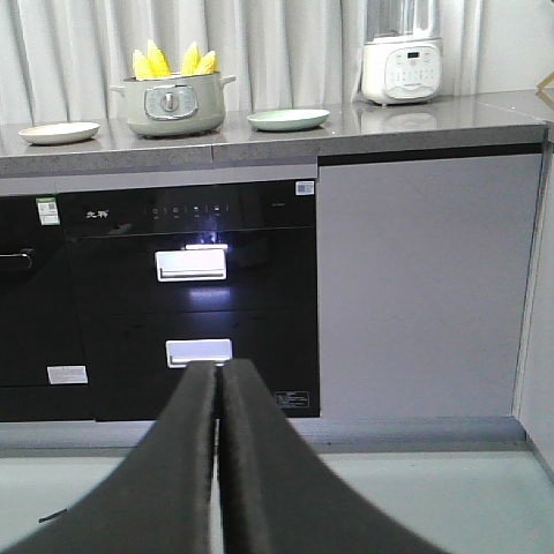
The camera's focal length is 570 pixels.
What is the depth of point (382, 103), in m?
1.637
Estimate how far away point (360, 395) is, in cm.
145.4
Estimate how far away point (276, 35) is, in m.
1.737
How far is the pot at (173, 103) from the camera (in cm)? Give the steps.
Real size ≈ 13.9 cm
Opposite edges: (172, 76), (176, 134)
Size in pixels = √((176 − 172)² + (134 − 76)²) = 58 px
Distance = focal length × real size ÷ size in pixels = 570 × 13.9 ÷ 58 = 136.6 cm
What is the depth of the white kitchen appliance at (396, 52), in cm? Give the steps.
Real size ≈ 20.1 cm
Opposite edges: (364, 52), (440, 52)
Size in pixels = 440 − 364 = 76 px
Distance = focal length × real size ÷ size in pixels = 570 × 20.1 ÷ 76 = 150.8 cm
